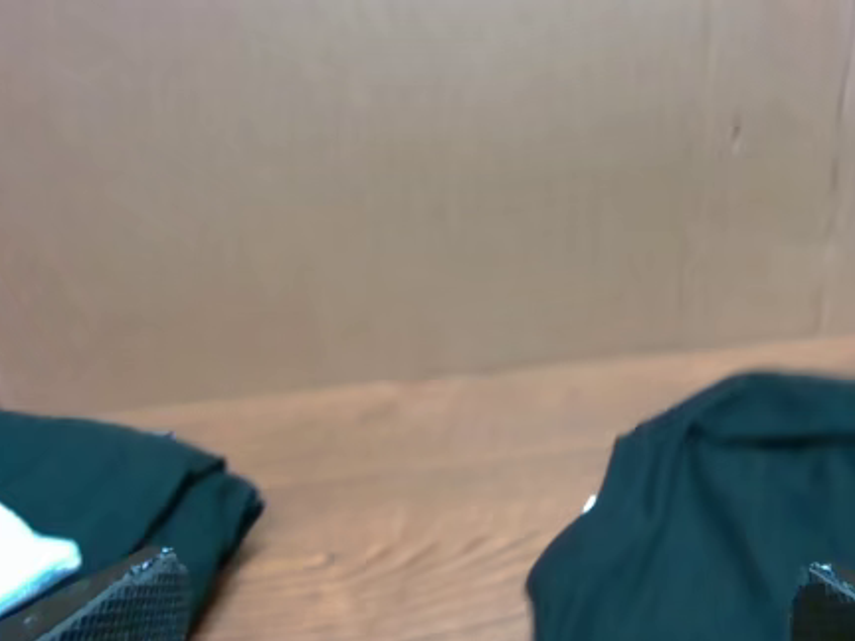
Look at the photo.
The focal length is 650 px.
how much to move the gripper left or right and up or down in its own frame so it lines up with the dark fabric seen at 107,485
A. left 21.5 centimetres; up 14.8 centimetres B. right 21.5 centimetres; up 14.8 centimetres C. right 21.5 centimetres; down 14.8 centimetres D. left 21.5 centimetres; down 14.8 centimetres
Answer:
D
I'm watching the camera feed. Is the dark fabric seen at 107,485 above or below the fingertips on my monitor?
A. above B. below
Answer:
A
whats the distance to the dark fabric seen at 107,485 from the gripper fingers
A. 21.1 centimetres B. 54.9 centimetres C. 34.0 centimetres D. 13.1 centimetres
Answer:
C
